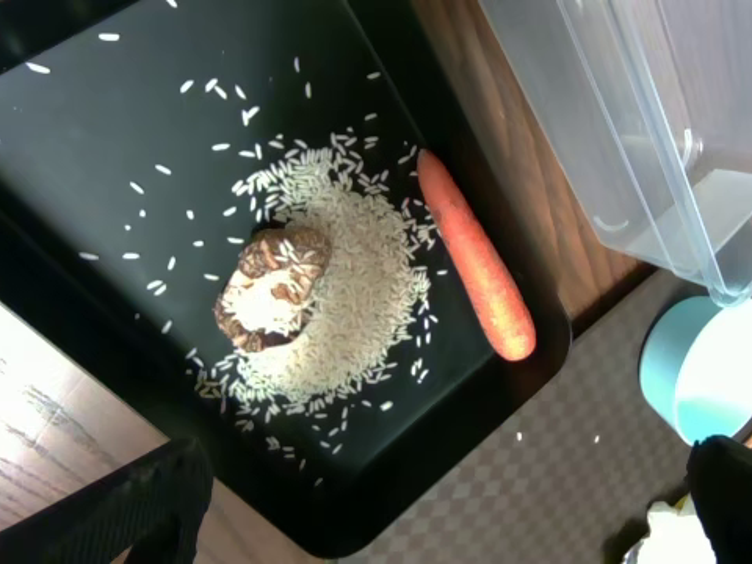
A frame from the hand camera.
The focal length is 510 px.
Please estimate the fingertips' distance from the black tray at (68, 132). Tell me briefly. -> Looks like 0.20 m.
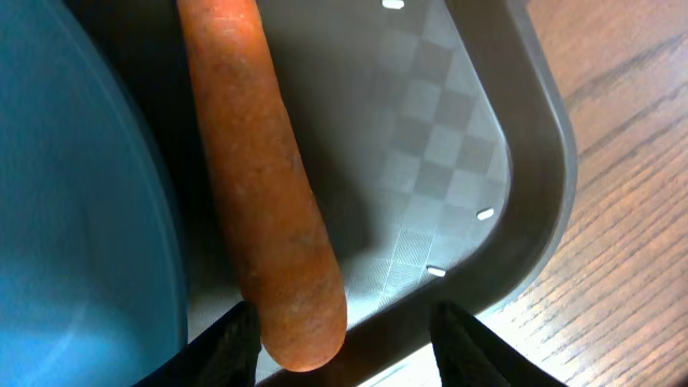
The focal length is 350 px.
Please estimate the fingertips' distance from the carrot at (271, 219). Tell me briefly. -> Looks like 0.03 m.
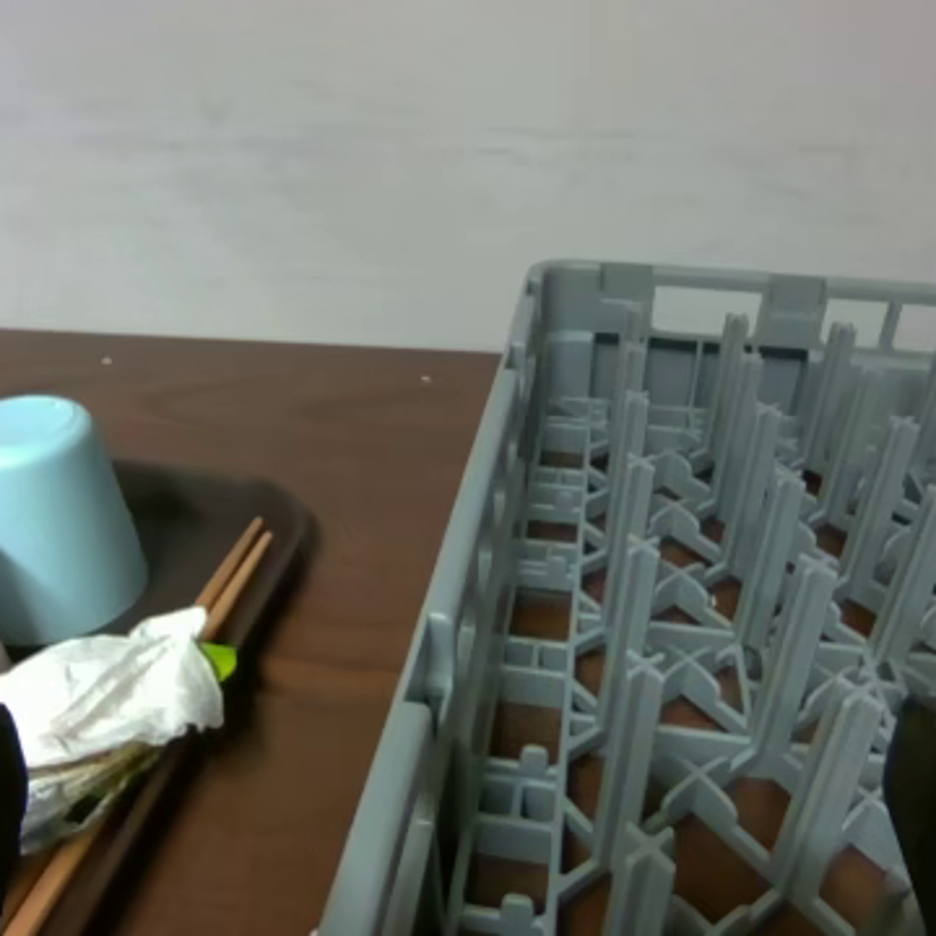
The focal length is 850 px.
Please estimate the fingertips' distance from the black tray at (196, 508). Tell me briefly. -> Looks like 0.36 m.
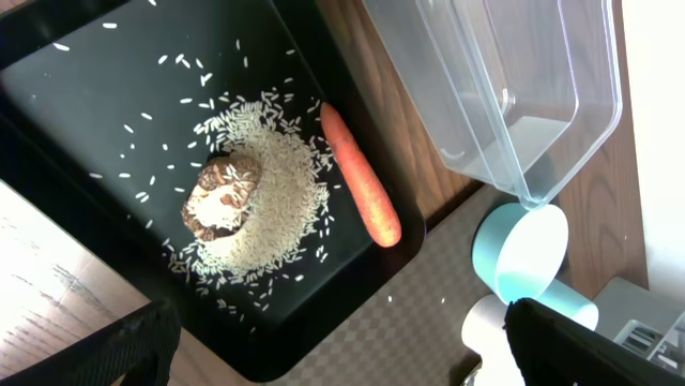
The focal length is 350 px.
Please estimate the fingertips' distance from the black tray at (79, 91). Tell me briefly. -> Looks like 0.21 m.
